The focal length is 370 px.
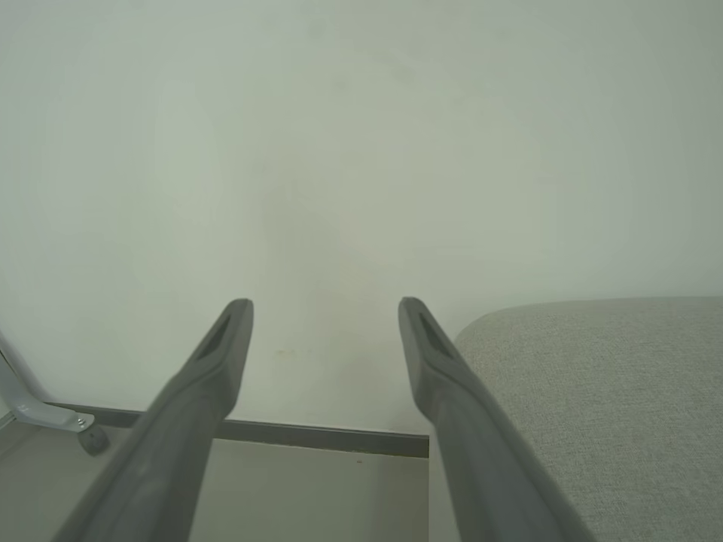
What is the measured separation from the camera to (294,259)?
0.50m

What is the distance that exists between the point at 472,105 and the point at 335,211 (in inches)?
7.33

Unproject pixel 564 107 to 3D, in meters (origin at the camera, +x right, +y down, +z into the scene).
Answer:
(0.196, -0.158, 0.374)

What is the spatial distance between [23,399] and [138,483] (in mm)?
958

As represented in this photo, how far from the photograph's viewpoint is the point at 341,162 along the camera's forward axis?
43.8 centimetres

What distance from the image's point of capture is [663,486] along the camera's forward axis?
18.9cm

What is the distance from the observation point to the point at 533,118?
383 millimetres

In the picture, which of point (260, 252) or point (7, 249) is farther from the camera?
point (7, 249)

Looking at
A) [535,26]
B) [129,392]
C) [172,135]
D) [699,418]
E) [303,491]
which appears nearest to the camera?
[699,418]

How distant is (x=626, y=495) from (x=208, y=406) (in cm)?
22.7

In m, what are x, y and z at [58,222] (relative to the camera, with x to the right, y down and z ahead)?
(-0.480, -0.079, 0.556)

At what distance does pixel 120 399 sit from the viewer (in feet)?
2.32

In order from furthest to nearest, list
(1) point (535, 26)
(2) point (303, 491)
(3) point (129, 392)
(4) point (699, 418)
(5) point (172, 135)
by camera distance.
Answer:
1. (3) point (129, 392)
2. (2) point (303, 491)
3. (5) point (172, 135)
4. (1) point (535, 26)
5. (4) point (699, 418)

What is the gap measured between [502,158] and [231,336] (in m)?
0.38

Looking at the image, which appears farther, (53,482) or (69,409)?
(69,409)

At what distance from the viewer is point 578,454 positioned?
219mm

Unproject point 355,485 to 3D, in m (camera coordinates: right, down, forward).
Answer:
(-0.008, 0.352, 0.577)

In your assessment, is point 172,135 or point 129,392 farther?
point 129,392

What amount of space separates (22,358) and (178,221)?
0.57 meters

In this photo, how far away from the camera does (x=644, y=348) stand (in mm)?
292

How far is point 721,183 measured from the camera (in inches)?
14.60

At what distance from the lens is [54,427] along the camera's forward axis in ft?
2.22

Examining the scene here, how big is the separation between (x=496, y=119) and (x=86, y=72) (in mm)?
495
